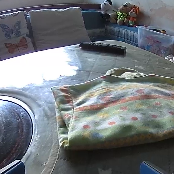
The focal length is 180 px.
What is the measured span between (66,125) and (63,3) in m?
2.729

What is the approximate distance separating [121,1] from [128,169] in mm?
2261

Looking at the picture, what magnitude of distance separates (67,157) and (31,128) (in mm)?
83

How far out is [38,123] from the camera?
26.5 centimetres

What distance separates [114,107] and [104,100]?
2.4cm

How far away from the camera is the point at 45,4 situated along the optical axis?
245.0 cm

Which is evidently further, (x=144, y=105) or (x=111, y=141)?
(x=144, y=105)

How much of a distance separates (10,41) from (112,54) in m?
1.329

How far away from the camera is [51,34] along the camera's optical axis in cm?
177.7

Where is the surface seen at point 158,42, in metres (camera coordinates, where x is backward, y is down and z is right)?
(-1.473, -0.417, 0.628)

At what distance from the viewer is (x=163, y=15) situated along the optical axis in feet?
5.361

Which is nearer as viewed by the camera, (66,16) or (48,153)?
(48,153)

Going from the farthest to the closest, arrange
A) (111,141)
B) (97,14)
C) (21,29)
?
1. (97,14)
2. (21,29)
3. (111,141)

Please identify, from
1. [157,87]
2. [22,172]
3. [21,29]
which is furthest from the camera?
[21,29]

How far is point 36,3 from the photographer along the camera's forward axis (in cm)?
236.9

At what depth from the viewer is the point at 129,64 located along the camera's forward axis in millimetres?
496

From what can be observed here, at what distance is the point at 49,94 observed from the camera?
0.340m

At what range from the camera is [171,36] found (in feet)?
4.483

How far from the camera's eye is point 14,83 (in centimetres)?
38.7

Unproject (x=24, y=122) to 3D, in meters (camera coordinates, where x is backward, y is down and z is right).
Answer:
(-0.270, 0.054, -0.100)

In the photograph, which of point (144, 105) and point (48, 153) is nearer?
point (48, 153)

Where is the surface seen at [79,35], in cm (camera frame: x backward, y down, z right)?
(-190.3, -57.0, -7.8)

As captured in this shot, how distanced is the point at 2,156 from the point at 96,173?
0.124 metres
